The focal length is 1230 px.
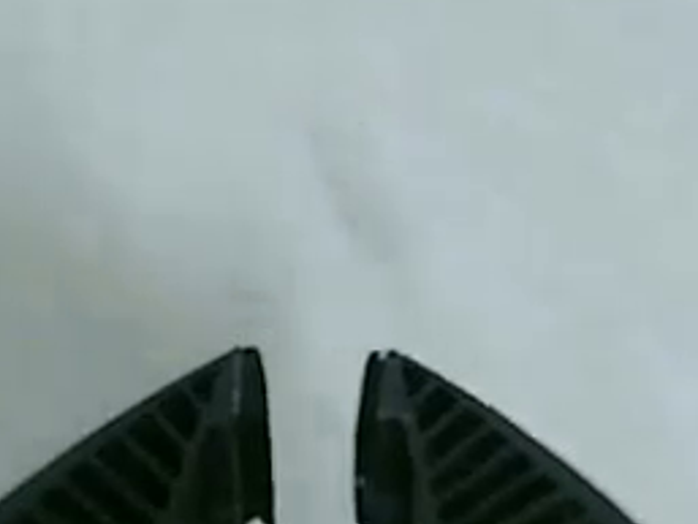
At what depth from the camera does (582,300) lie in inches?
5.70

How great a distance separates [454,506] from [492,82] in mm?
52

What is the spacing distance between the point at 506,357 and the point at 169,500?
5.2cm

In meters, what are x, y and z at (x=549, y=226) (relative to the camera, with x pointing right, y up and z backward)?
(0.023, 0.004, -0.142)

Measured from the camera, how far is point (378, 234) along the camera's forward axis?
0.139 meters

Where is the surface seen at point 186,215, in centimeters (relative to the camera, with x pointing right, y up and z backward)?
(-1.8, 0.5, -13.6)

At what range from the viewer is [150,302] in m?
0.139

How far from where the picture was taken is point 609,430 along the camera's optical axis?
15.0 cm

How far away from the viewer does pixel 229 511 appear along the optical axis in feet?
0.388

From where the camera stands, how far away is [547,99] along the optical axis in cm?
13.8

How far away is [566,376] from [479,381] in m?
0.010

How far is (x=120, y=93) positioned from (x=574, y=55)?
0.165 feet

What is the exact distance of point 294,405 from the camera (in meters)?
0.146

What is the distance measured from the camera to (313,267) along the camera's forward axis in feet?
0.457

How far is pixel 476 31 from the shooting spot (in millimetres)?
135

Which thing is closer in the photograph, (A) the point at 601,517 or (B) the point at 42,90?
(A) the point at 601,517

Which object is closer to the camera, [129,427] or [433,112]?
[129,427]

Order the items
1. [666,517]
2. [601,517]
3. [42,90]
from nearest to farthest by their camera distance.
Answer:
[601,517]
[42,90]
[666,517]

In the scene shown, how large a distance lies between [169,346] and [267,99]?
0.031 metres

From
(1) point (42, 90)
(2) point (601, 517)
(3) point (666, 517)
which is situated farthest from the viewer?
(3) point (666, 517)

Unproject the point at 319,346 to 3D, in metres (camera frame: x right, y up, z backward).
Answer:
(-0.003, -0.010, -0.143)

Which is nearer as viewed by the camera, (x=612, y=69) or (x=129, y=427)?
(x=129, y=427)

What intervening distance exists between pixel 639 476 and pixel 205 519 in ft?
0.203
